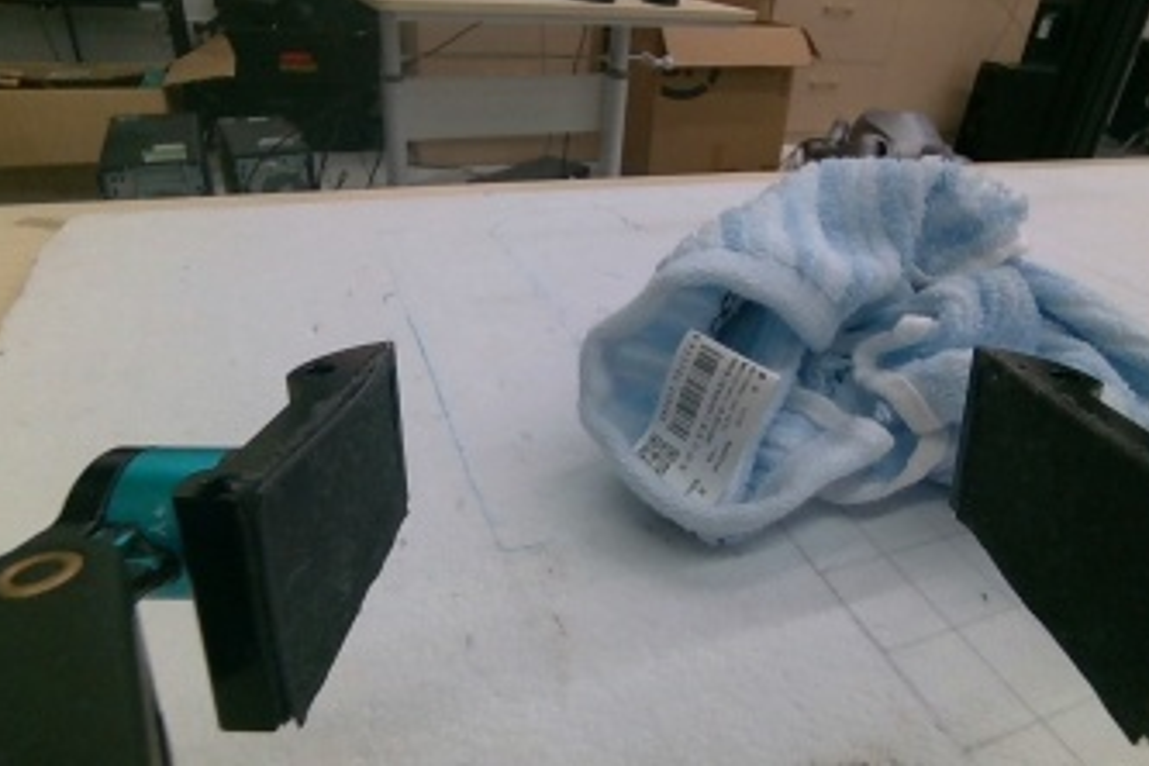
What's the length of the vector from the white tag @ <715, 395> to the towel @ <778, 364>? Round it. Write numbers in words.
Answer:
Two centimetres.
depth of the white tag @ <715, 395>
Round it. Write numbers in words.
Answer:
Eighteen centimetres.
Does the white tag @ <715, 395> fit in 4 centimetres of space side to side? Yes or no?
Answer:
Yes.
